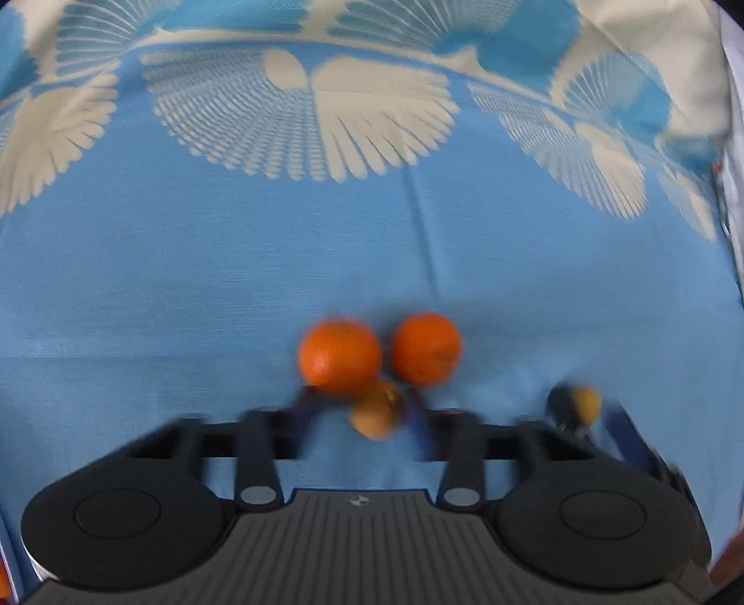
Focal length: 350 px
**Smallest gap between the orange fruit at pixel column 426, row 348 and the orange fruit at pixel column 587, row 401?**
7.6 cm

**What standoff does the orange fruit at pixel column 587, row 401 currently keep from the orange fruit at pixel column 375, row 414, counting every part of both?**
10.2 cm

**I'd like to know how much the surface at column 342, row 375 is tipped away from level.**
30 degrees

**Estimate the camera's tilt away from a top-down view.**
24 degrees

